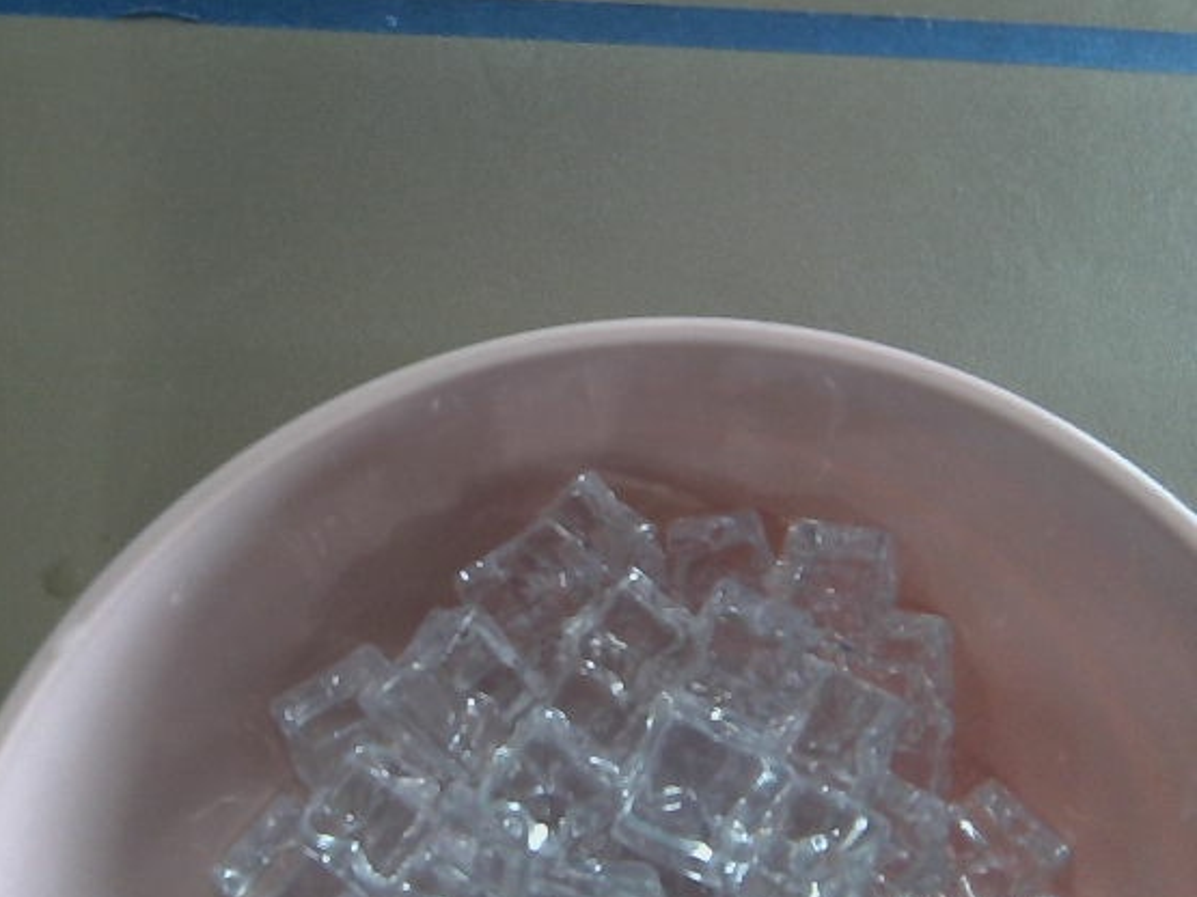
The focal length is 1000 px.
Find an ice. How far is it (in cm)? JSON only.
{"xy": [322, 721], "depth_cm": 18.9}
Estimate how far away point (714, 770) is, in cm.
17.8
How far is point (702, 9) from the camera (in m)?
0.241
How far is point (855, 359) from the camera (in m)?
0.134
